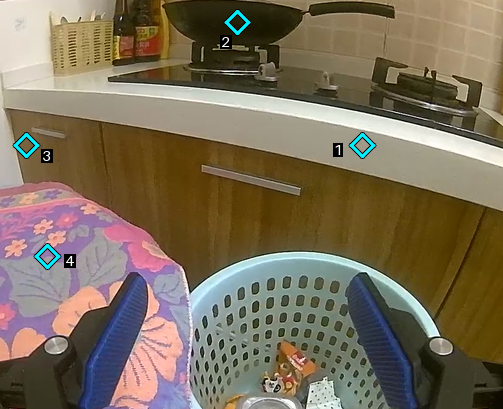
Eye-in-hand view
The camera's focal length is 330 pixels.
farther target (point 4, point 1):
point 1
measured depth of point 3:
68.2 centimeters
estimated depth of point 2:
57.3 centimeters
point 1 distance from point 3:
76.6 centimeters
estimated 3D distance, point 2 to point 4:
52.6 centimeters
